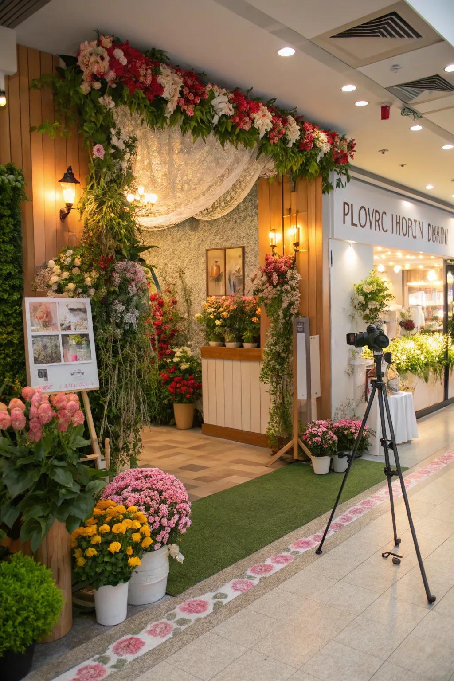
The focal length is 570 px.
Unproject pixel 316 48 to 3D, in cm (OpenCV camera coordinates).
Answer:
(59, -192, 374)

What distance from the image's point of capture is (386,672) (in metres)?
2.38

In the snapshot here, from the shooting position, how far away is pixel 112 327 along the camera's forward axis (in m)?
3.65

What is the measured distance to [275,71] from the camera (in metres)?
4.14

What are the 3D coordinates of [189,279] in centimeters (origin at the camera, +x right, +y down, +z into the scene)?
(-50, -83, 770)

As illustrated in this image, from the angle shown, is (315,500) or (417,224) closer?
(315,500)

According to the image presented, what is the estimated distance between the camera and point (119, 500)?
120 inches

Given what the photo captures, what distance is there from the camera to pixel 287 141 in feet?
16.3

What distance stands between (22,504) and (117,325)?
1463mm

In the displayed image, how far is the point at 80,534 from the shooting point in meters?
2.79

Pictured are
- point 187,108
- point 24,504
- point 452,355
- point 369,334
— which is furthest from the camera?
point 452,355

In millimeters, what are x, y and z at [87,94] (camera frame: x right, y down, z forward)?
(-877, -1544, 3572)

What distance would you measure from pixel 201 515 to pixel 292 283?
245 centimetres

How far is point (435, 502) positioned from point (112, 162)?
11.5 ft

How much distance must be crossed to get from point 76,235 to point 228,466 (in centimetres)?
287

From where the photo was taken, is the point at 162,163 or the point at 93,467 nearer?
the point at 93,467

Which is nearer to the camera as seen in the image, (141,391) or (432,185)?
(141,391)

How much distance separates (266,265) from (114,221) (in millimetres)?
2401

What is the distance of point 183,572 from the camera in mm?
3344

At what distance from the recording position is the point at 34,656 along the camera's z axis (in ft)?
8.37

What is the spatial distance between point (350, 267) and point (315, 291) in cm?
72

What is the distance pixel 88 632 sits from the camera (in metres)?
2.72

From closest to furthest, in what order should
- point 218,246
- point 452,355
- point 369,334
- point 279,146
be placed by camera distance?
1. point 369,334
2. point 279,146
3. point 218,246
4. point 452,355
